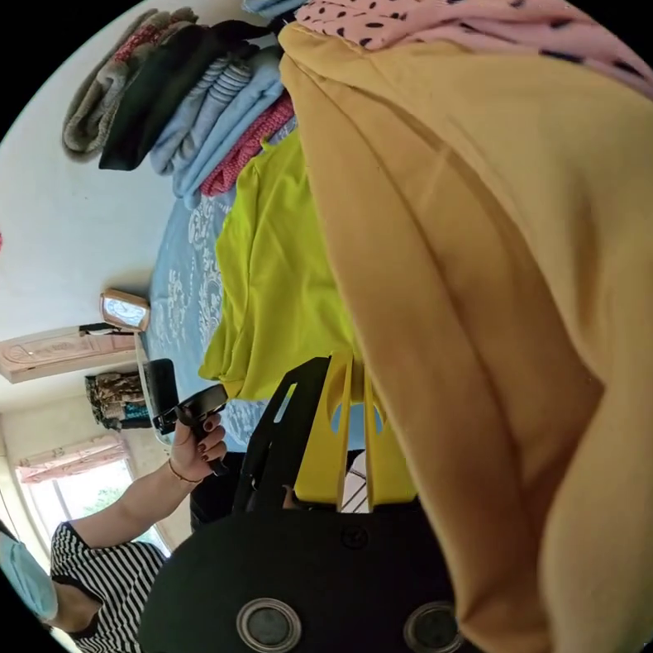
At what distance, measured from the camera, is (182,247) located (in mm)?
710

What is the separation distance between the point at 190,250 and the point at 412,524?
0.796 metres

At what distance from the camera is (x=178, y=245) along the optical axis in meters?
0.738

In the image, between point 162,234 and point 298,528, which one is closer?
point 298,528

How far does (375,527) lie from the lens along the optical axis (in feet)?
0.129

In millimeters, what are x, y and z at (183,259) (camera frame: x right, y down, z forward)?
(-489, -235, 701)

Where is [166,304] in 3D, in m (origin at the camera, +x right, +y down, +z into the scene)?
(-0.706, -0.114, 0.897)

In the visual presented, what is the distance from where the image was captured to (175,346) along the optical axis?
81.5 cm

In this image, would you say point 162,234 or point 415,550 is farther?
point 162,234

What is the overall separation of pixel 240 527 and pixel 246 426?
0.436m

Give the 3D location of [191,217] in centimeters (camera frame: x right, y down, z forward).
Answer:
(-44.1, -35.9, 64.9)

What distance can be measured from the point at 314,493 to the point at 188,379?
816 millimetres

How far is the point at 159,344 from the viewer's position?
1097 mm

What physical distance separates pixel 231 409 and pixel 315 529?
481mm

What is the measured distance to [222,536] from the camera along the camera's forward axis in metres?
0.038

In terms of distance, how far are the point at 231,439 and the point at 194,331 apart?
1.056 ft

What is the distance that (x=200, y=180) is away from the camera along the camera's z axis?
1.282 feet

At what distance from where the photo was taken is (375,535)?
0.038 meters

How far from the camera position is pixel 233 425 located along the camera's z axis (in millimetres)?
461
